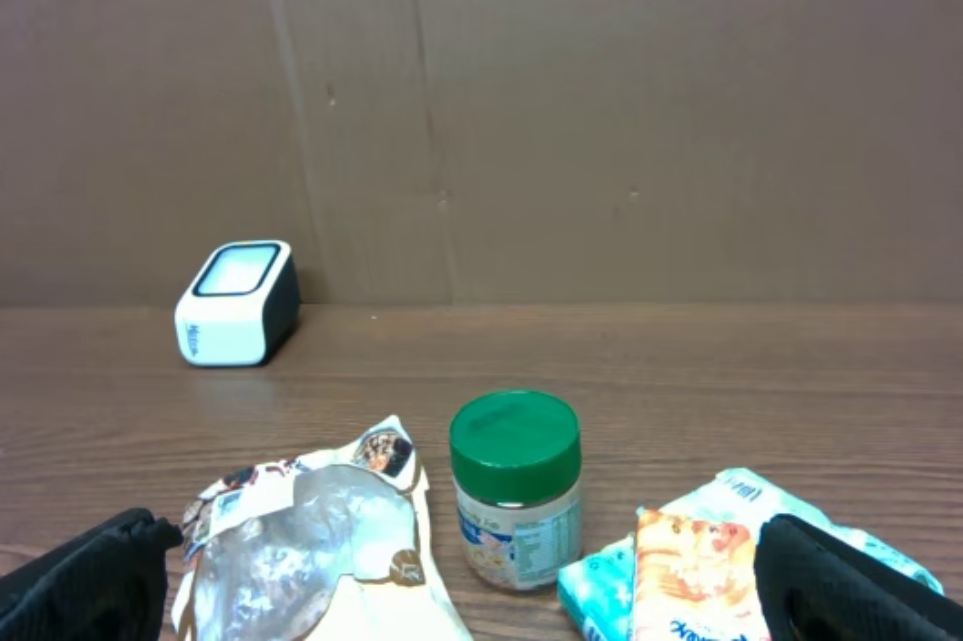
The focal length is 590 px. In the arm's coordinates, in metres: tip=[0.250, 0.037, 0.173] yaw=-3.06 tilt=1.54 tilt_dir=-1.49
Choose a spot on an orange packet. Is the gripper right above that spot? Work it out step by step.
Orange packet: at (696, 616)
Going straight down, the gripper lands: below the picture
Error right in the picture ~ 0.074 m
Error up in the picture ~ 0.088 m
Picture right, in the arm's axes = (cos(yaw), sin(yaw)) = (cos(-3.06), sin(-3.06)) = (-0.997, -0.082)
Picture up, in the arm's axes = (-sin(yaw), cos(yaw)) = (0.082, -0.997)
Move = error right * picture right + error up * picture up = 0.074 * (-0.997, -0.082) + 0.088 * (0.082, -0.997) = (-0.067, -0.094) m
New position = tip + move = (0.250, 0.037) + (-0.067, -0.094) = (0.183, -0.057) m
Distance to move = sqrt((-0.067)**2 + (-0.094)**2) = 0.115 m
Lined up (within 0.02 m)? 0.115 >= 0.02, so no
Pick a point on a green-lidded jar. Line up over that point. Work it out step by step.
Green-lidded jar: at (514, 434)
Going straight down, the gripper lands: below the picture
Error right in the picture ~ 0.009 m
Error up in the picture ~ 0.169 m
Picture right, in the arm's axes = (cos(yaw), sin(yaw)) = (cos(-3.06), sin(-3.06)) = (-0.997, -0.082)
Picture up, in the arm's axes = (-sin(yaw), cos(yaw)) = (0.082, -0.997)
Move = error right * picture right + error up * picture up = 0.009 * (-0.997, -0.082) + 0.169 * (0.082, -0.997) = (0.005, -0.169) m
New position = tip + move = (0.250, 0.037) + (0.005, -0.169) = (0.255, -0.132) m
Distance to move = sqrt(0.005**2 + (-0.169)**2) = 0.169 m
Lined up to begin with (within 0.02 m)? 0.169 >= 0.02, so no
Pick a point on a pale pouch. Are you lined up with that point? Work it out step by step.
Pale pouch: at (312, 576)
Going straight down, the gripper lands: below the picture
Error right in the picture ~ -0.096 m
Error up in the picture ~ 0.136 m
Picture right, in the arm's axes = (cos(yaw), sin(yaw)) = (cos(-3.06), sin(-3.06)) = (-0.997, -0.082)
Picture up, in the arm's axes = (-sin(yaw), cos(yaw)) = (0.082, -0.997)
Move = error right * picture right + error up * picture up = -0.096 * (-0.997, -0.082) + 0.136 * (0.082, -0.997) = (0.107, -0.128) m
New position = tip + move = (0.250, 0.037) + (0.107, -0.128) = (0.357, -0.091) m
Distance to move = sqrt(0.107**2 + (-0.128)**2) = 0.167 m
Lined up (within 0.02 m)? 0.167 >= 0.02, so no
